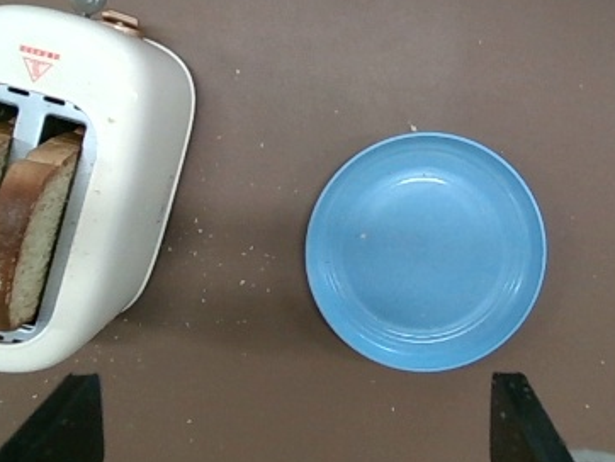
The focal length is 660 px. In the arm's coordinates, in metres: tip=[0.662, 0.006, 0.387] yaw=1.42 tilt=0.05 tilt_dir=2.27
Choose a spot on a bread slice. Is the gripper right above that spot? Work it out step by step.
Bread slice: pixel (31, 202)
Where the gripper would land: (314, 188)
Error right in the image ≈ -0.144 m
Error up in the image ≈ 0.023 m, ignoring height (the point only appears below the landing spot because of the viewpoint)
Image right, in the arm's axes = (cos(yaw), sin(yaw)) = (cos(1.42), sin(1.42)) = (0.150, 0.989)
Image up, in the arm's axes = (-sin(yaw), cos(yaw)) = (-0.989, 0.150)
Move = error right × image right + error up × image up = -0.144 × (0.150, 0.989) + 0.023 × (-0.989, 0.150) = (-0.044, -0.139) m
New position = tip + move = (0.662, 0.006) + (-0.044, -0.139) = (0.618, -0.133) m
Length of the move = √((-0.044)² + (-0.139)²) = 0.146 m
Lined up (within 0.02 m)? 0.146 ≥ 0.02, so no
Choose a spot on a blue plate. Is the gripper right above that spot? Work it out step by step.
Blue plate: pixel (427, 233)
Where the gripper would land: (314, 188)
Error right in the image ≈ 0.095 m
Error up in the image ≈ -0.039 m
Image right, in the arm's axes = (cos(yaw), sin(yaw)) = (cos(1.42), sin(1.42)) = (0.150, 0.989)
Image up, in the arm's axes = (-sin(yaw), cos(yaw)) = (-0.989, 0.150)
Move = error right × image right + error up × image up = 0.095 × (0.150, 0.989) + (-0.039) × (-0.989, 0.150) = (0.053, 0.088) m
New position = tip + move = (0.662, 0.006) + (0.053, 0.088) = (0.715, 0.094) m
Length of the move = √(0.053² + 0.088²) = 0.103 m
Lined up (within 0.02 m)? 0.103 ≥ 0.02, so no
